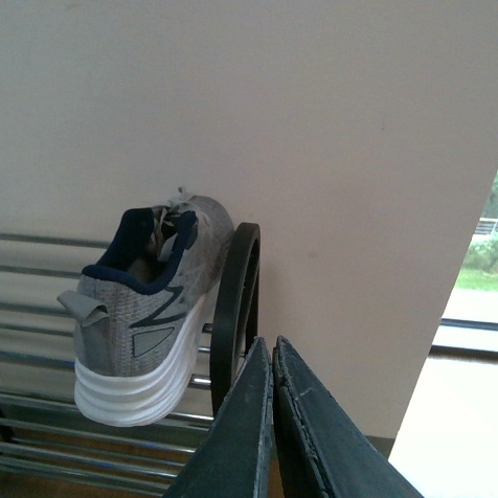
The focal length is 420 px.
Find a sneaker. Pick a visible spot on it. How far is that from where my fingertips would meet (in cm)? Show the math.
Where the fingertips would meet: pixel (270, 349), depth ~ 10.0 cm
Sneaker: pixel (149, 308), depth ~ 26.3 cm
Ahead = object depth - fingertip depth = 26.3 - 10.0 = 16.3 cm
Right of the fingertips ~ -6.4 cm
Down from the fingertips ~ 1.0 cm
Straight-line distance = sqrt(ahead**2 + right**2 + down**2) = sqrt(16.3**2 + (-6.4)**2 + 1.0**2) = 17.5 cm
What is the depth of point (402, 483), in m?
0.06
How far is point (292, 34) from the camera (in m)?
0.37
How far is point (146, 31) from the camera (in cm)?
38.1
